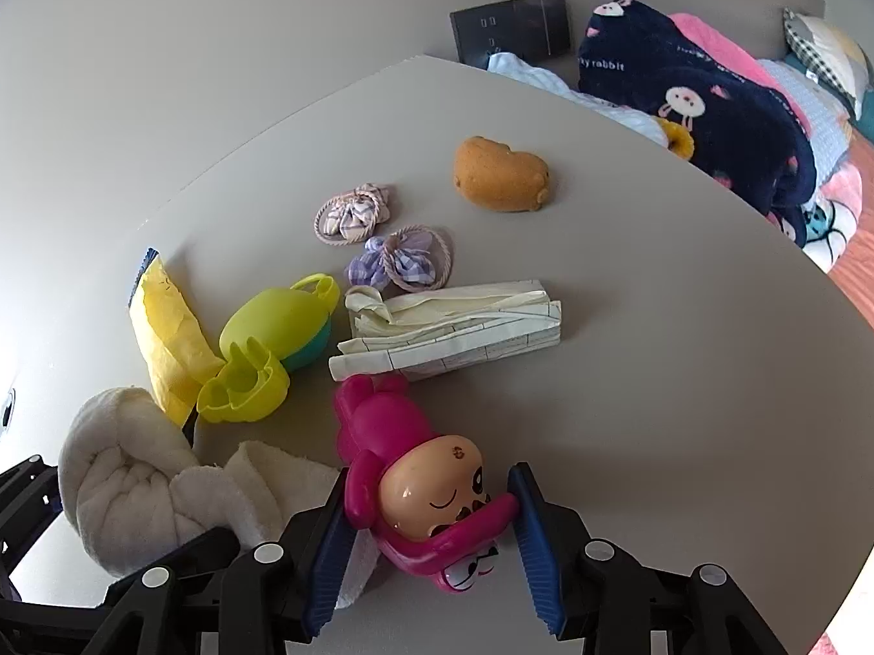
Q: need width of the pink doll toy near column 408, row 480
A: Around 3.4 centimetres, I'd say.
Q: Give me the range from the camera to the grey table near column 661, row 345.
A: About 13.3 centimetres from the camera.
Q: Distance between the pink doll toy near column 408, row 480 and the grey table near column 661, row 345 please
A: It comes to 10.7 centimetres.
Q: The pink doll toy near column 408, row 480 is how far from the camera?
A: It's 9.4 centimetres away.
